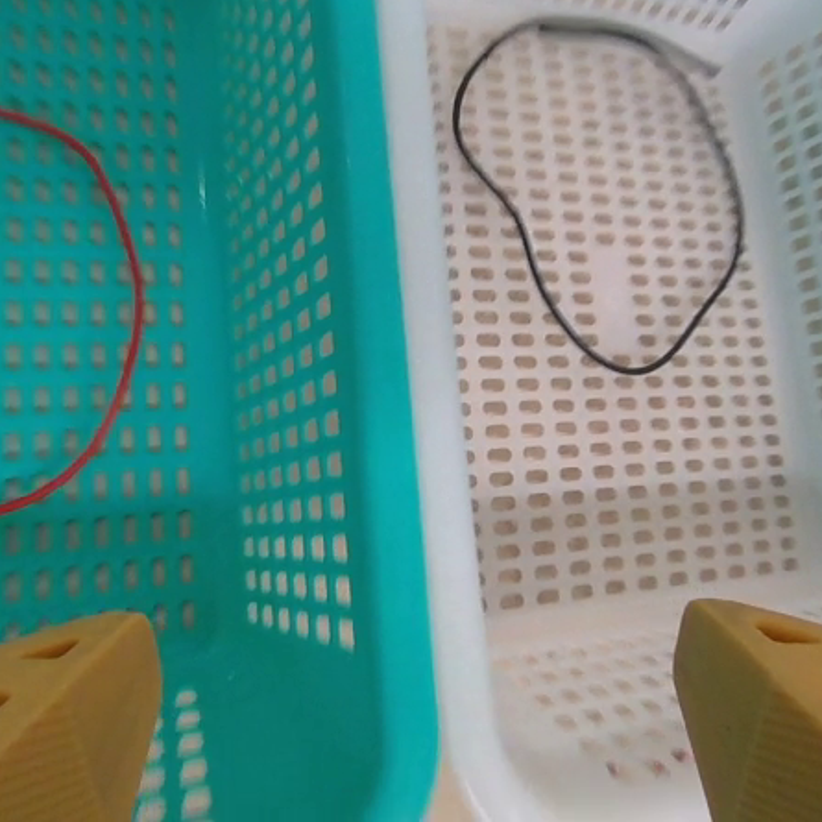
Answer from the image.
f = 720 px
- how far forward must the claw go to be level with the white basket at (804,470)
Use inches.
= 8.4
- How should I move, left or right, to get my gripper in line with the white basket at (804,470)?
= right
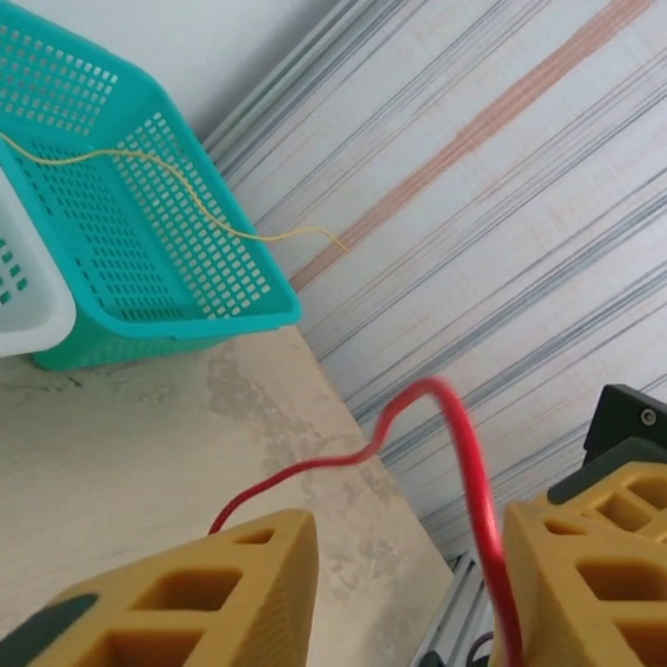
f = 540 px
- how far forward must the claw go to be level with the white basket at (18,306)
Use inches.
= 9.0
- How should I move, left or right, to get my gripper in line with the white basket at (18,306)?
= left
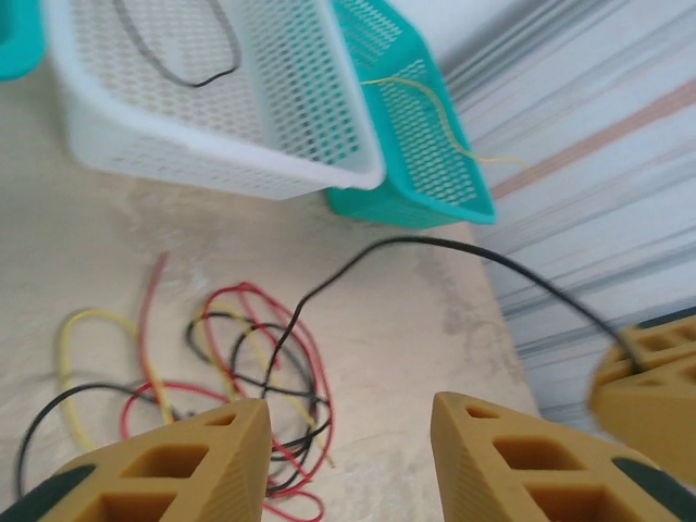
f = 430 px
- how far forward must the claw go to be level with the white basket at (281,129)
Use inches.
= 15.2
- How should I move, left or right, to get my gripper in line with the white basket at (281,129)?
= left
